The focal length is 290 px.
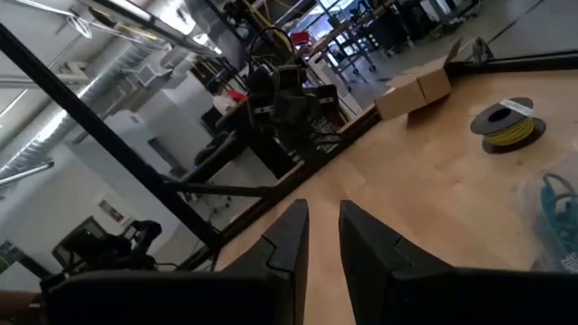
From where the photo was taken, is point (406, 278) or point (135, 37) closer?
point (406, 278)

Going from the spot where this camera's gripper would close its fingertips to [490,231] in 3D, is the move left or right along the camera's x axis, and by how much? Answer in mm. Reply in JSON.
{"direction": "right", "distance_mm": 180}

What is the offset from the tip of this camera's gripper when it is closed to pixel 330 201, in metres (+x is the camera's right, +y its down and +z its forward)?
(0.064, 0.055, 0.464)

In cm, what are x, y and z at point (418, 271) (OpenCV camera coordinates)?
(2.5, 2.1, 5.7)

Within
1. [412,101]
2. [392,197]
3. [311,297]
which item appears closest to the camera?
[311,297]

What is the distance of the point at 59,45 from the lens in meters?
3.600

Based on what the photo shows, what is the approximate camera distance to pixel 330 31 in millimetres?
4624

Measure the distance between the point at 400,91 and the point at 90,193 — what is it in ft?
17.475

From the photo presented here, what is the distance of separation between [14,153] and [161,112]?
202.0 centimetres

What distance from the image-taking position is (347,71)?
15.832 feet

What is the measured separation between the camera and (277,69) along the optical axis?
598 millimetres

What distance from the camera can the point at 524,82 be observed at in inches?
17.26

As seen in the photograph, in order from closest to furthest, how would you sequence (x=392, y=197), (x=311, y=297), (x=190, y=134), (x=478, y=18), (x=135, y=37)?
(x=311, y=297) → (x=392, y=197) → (x=478, y=18) → (x=135, y=37) → (x=190, y=134)

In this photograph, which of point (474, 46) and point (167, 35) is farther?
point (167, 35)

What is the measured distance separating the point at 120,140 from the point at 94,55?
4392 millimetres

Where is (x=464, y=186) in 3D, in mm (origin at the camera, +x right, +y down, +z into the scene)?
(208, 27, 352)

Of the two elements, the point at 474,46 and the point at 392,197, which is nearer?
the point at 392,197

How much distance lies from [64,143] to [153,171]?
4946 millimetres

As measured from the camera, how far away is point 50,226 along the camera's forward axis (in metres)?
4.420

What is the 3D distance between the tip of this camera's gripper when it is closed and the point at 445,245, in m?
0.253

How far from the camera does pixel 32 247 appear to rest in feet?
14.226

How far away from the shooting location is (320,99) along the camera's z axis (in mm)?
617

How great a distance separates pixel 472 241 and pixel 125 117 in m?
5.217

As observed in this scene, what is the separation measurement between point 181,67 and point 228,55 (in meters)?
3.921

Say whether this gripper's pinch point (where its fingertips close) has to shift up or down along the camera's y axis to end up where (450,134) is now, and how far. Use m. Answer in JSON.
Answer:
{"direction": "up", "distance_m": 0.065}

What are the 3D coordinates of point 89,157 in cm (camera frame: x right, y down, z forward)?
(-319.3, -10.4, 459.6)

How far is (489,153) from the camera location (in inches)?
14.41
